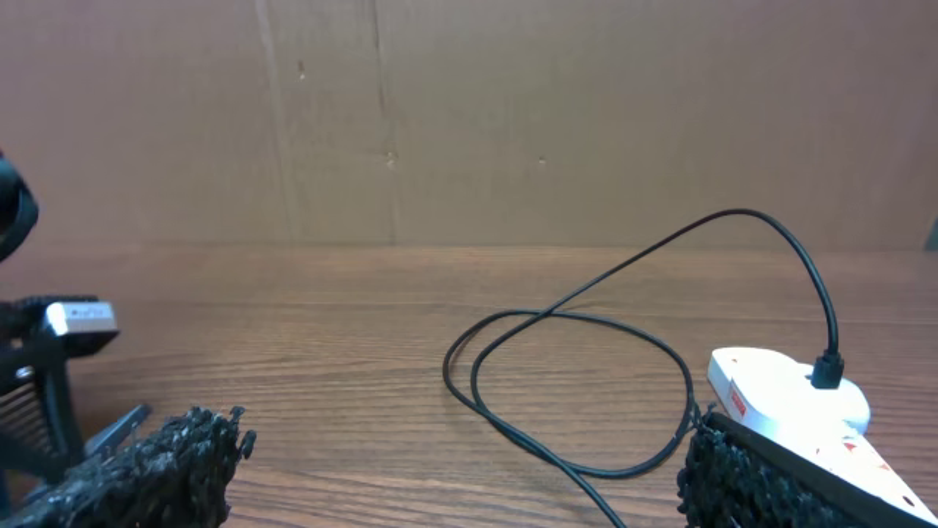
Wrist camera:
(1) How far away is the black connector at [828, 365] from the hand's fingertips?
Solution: Approx. 0.310 m.
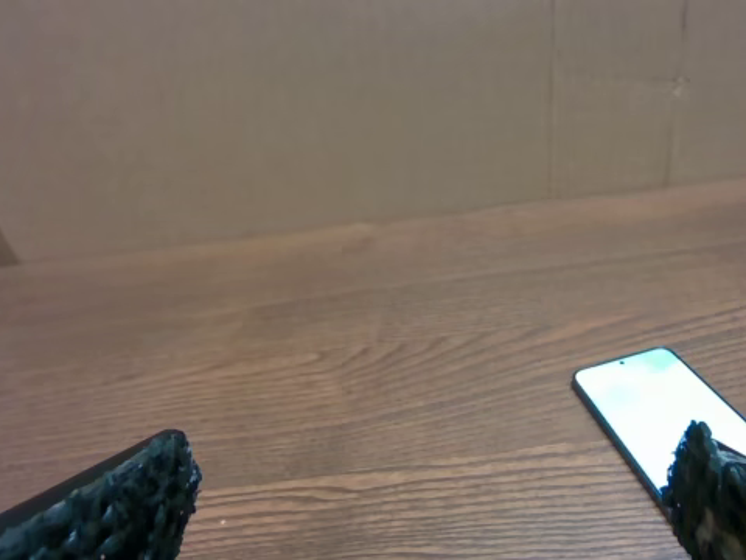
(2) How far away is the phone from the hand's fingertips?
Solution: Approx. 0.261 m.
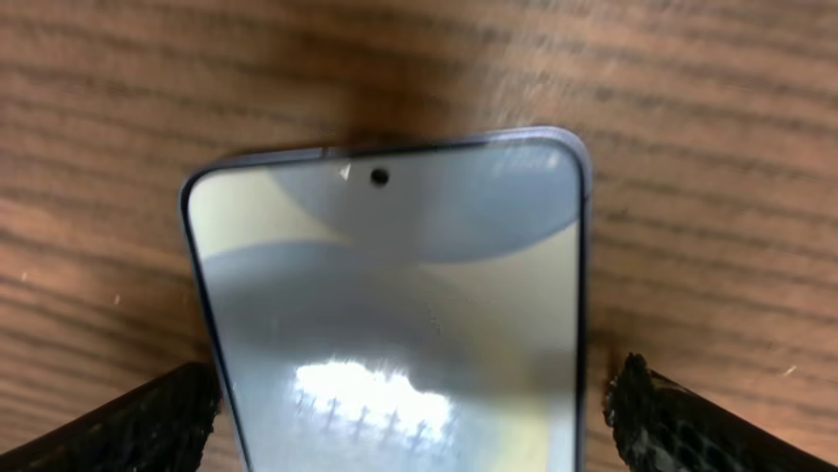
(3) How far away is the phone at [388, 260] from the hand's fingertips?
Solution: Approx. 0.030 m.
